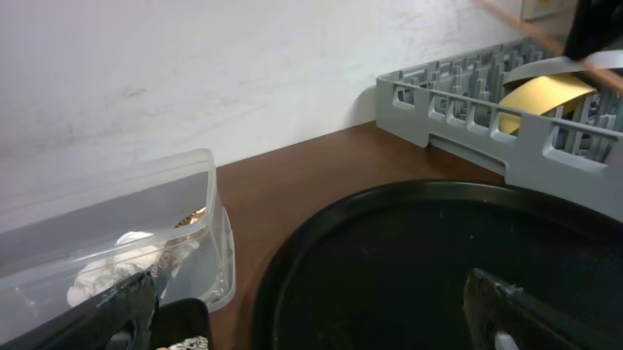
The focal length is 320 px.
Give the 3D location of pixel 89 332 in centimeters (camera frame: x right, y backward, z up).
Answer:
(-4.8, -6.7, -3.4)

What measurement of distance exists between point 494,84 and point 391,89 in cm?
22.5

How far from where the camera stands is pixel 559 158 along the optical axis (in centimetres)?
35.3

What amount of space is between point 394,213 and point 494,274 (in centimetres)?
13.5

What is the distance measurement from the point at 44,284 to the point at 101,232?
20.9 cm

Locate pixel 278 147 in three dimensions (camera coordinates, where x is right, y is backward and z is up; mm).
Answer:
(-69, -663, 61)

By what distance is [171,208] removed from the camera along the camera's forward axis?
1.469 feet

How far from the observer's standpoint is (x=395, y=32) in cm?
66.1

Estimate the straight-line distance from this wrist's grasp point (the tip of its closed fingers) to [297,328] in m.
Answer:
0.213

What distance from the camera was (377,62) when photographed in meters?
0.672

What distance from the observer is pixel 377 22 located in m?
0.638

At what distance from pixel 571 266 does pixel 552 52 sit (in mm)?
583

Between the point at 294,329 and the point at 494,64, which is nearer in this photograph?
the point at 294,329

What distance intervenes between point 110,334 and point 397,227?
0.343m

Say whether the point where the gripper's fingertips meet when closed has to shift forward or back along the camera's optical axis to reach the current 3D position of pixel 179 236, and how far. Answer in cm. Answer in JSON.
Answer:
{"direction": "forward", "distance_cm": 16.3}

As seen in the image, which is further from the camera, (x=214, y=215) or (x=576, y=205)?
(x=576, y=205)

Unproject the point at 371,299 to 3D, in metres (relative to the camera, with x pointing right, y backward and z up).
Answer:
(0.056, -0.296, -0.116)

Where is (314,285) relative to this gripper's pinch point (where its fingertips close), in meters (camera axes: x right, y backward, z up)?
(0.004, -0.227, -0.078)

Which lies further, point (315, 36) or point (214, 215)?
point (315, 36)

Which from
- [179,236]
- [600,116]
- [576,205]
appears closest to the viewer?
[179,236]

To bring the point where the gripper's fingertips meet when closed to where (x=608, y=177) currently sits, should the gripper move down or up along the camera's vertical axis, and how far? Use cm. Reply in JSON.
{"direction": "up", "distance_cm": 3.3}

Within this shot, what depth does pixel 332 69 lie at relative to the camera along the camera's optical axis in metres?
0.641

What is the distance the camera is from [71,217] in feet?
1.364

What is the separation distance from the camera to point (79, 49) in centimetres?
47.3

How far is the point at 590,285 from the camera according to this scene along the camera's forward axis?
275 mm

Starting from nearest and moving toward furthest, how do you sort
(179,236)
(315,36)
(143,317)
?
1. (143,317)
2. (179,236)
3. (315,36)

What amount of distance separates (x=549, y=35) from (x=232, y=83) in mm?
831
